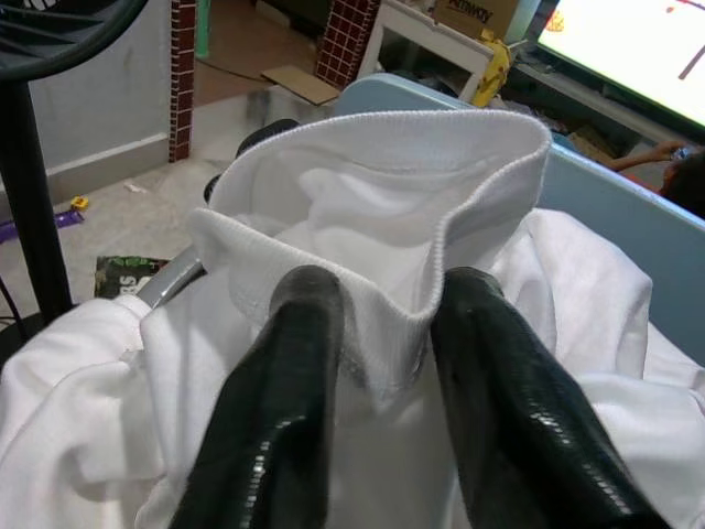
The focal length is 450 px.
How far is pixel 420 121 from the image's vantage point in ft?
0.374

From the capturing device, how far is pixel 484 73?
1.514 metres

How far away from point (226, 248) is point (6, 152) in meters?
0.428

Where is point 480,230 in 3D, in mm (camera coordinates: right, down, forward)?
(30, -8, 107)

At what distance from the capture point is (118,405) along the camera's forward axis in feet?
0.441

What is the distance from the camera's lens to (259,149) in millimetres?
134

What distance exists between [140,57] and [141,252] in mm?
430

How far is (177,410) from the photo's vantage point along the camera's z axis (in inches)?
5.04

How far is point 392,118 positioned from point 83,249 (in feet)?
3.237

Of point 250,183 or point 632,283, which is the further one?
point 632,283

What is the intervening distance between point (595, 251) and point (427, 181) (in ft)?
0.512

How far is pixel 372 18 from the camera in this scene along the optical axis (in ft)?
5.373

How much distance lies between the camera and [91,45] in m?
0.312

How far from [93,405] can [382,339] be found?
0.100m

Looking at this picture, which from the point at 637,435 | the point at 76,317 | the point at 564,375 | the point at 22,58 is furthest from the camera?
the point at 22,58

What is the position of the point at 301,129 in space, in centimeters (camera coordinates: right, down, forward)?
(-1.5, -3.9, 12.7)

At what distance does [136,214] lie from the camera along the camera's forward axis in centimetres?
102.4

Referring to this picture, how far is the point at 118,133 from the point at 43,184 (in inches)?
24.25

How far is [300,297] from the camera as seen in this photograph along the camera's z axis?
3.08 inches

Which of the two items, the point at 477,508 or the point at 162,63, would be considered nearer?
the point at 477,508

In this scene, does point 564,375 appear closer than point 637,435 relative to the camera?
Yes

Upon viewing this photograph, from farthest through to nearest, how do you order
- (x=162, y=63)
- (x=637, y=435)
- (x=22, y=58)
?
(x=162, y=63)
(x=22, y=58)
(x=637, y=435)

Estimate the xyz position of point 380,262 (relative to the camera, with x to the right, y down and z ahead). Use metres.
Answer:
(0.007, 0.000, 0.121)
